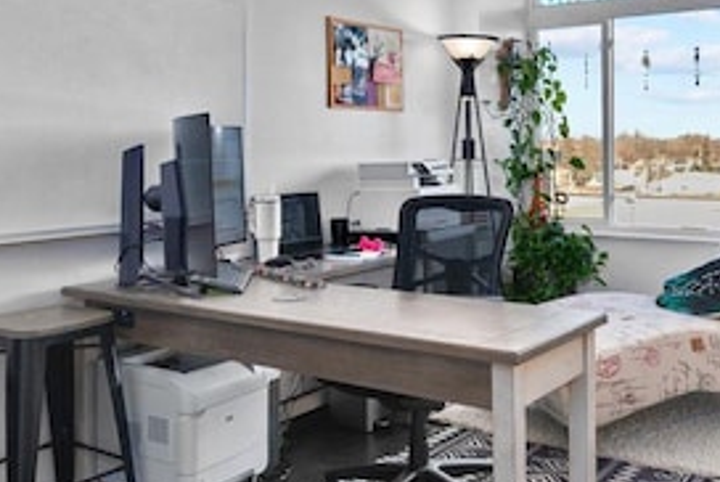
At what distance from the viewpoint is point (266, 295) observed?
2766 millimetres

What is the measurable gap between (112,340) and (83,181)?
0.59 m

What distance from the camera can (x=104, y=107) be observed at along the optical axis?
3.09 meters

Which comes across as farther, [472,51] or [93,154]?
[472,51]

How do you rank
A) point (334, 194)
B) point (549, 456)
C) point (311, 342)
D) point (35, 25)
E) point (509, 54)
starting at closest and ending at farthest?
point (311, 342) → point (35, 25) → point (549, 456) → point (334, 194) → point (509, 54)

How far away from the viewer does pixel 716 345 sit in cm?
347

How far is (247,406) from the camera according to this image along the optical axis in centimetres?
304

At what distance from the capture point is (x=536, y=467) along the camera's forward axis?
331cm

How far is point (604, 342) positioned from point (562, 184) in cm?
214

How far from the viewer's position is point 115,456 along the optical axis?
2913 millimetres

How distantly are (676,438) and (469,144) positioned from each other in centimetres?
192

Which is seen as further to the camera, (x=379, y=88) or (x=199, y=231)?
(x=379, y=88)

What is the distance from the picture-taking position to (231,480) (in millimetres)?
3015

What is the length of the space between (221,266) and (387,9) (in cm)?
198

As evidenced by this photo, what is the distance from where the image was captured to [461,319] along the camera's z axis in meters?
2.32

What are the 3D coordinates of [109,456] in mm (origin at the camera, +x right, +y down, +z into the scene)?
(-775, 664, 2969)

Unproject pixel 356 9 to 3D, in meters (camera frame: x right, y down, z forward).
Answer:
(-0.02, -1.14, 4.24)

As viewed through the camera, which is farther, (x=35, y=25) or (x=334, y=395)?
(x=334, y=395)

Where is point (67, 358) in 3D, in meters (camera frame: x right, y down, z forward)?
(-0.93, 0.36, 3.00)

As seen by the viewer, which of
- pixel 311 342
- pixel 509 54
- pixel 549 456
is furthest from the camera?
pixel 509 54

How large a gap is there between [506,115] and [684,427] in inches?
88.5

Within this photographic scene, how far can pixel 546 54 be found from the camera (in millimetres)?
5073

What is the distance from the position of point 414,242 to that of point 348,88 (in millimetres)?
1303
